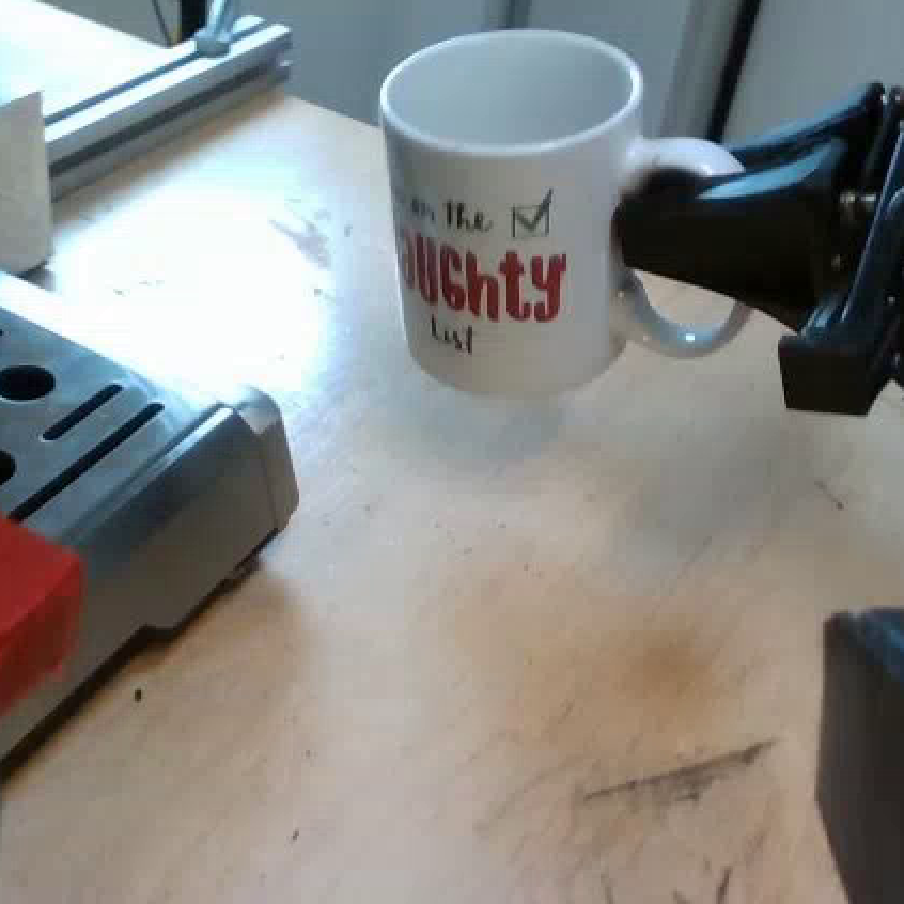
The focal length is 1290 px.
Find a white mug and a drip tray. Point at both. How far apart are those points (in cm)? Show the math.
White mug: at (520, 150), depth ~ 36.1 cm
Drip tray: at (163, 481), depth ~ 36.9 cm
Offset in the image plane ~ 13.7 cm
Depth offset = 36.9 - 36.1 = 0.8 cm
Total distance = sqrt(offset in the image plane**2 + depth offset**2) = sqrt(13.7**2 + 0.8**2) = 13.7 cm
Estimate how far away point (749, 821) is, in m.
0.367
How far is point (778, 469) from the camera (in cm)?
50.0
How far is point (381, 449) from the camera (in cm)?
48.3
